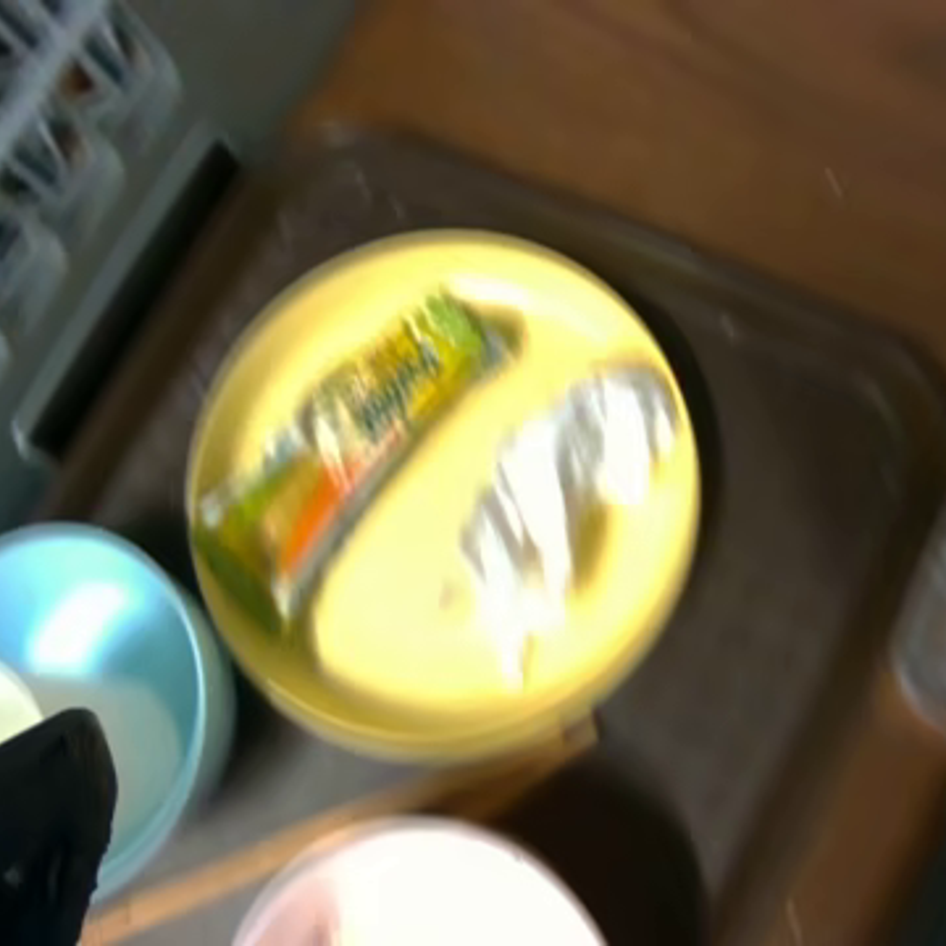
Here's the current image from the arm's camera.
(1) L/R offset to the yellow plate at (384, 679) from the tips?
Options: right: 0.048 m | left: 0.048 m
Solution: left: 0.048 m
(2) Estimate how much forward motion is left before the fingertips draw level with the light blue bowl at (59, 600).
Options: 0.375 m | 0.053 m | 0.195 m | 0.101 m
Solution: 0.195 m
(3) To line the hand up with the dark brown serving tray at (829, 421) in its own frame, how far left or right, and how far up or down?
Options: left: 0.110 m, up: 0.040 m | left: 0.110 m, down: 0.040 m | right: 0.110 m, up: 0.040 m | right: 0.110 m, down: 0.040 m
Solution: right: 0.110 m, down: 0.040 m
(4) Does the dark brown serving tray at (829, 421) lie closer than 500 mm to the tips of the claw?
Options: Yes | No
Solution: Yes
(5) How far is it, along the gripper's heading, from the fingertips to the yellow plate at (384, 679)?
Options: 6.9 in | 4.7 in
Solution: 6.9 in
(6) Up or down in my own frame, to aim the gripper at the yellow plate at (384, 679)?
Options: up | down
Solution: down
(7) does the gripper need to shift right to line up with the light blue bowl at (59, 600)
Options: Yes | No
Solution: No
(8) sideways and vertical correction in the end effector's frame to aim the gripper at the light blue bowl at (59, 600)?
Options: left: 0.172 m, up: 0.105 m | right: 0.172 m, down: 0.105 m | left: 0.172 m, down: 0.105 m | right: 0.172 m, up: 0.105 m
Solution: left: 0.172 m, down: 0.105 m
